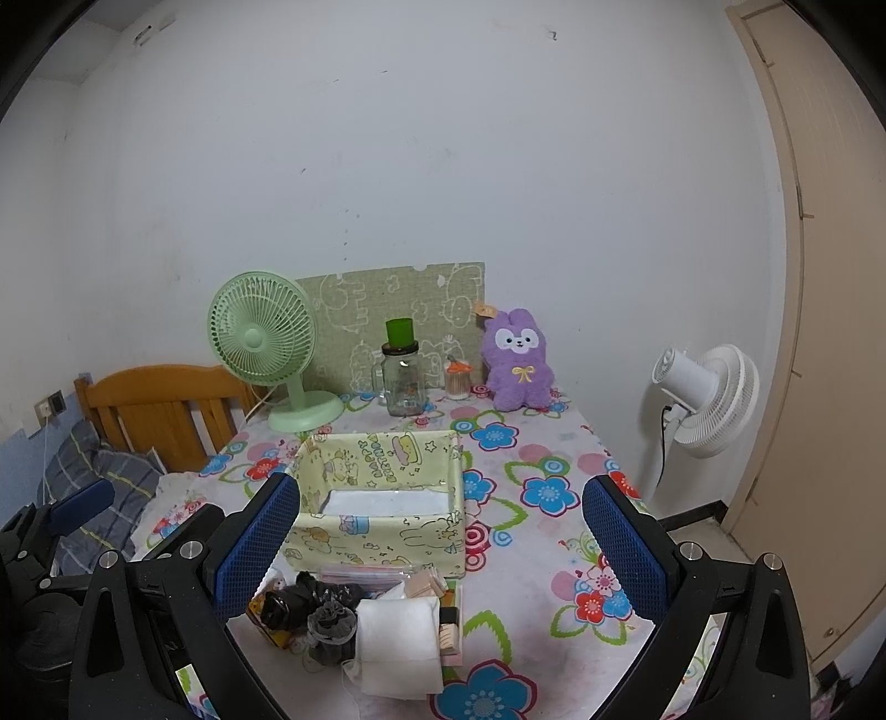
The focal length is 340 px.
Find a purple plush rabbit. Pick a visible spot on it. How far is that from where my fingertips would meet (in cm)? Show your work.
Where the fingertips would meet: pixel (443, 473), depth ≈ 12.9 cm
Purple plush rabbit: pixel (518, 363), depth ≈ 65.4 cm
Ahead = object depth − fingertip depth = 65.4 − 12.9 = 52.5 cm
Right of the fingertips ≈ 15.1 cm
Down from the fingertips ≈ -6.7 cm
Distance = √(ahead² + right² + down²) = √(52.5² + 15.1² + (-6.7)²) = 55.0 cm
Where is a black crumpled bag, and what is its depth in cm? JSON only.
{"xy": [294, 604], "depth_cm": 22.5}
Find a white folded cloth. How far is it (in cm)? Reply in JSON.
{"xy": [399, 646], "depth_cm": 20.5}
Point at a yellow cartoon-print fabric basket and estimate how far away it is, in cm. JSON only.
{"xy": [388, 546], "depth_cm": 28.9}
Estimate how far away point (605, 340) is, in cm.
77.1
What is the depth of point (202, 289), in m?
0.696
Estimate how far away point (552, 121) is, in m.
0.580
